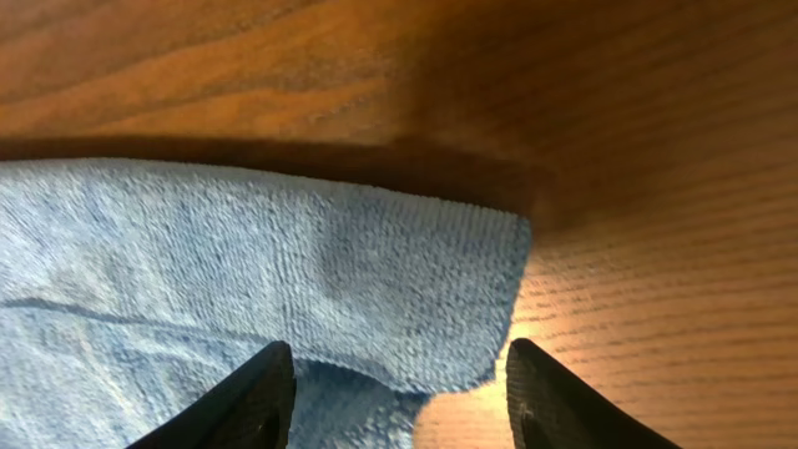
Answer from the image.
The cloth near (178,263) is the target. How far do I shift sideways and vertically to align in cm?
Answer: left: 6.8 cm / up: 0.7 cm
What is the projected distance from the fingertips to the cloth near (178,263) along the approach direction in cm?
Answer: 3.7 cm
